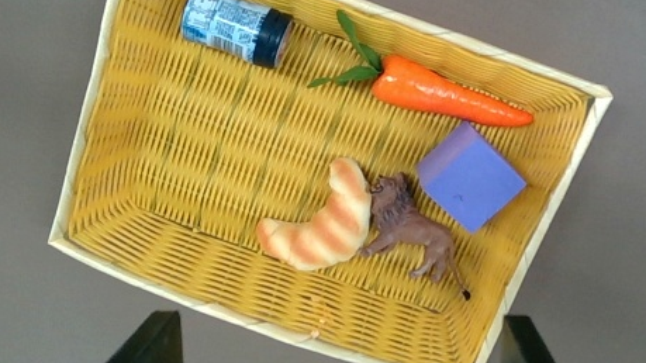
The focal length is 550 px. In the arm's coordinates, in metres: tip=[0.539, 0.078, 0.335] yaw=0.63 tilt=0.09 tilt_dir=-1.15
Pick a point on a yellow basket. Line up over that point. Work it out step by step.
Yellow basket: pixel (86, 141)
Going straight down, the gripper lands at: (374, 121)
Error right in the image ~ -0.233 m
Error up in the image ~ -0.004 m
Image right, in the arm's axes = (cos(yaw), sin(yaw)) = (cos(0.63), sin(0.63)) = (0.808, 0.589)
Image up, in the arm's axes = (-sin(yaw), cos(yaw)) = (-0.589, 0.808)
Move = error right * image right + error up * image up = -0.233 * (0.808, 0.589) + (-0.004) * (-0.589, 0.808) = (-0.186, -0.140) m
Target = tip + move = (0.539, 0.078) + (-0.186, -0.140) = (0.353, -0.062) m
Distance to move = sqrt((-0.186)**2 + (-0.140)**2) = 0.233 m
Lined up already (within 0.02 m)? 0.233 >= 0.02, so no
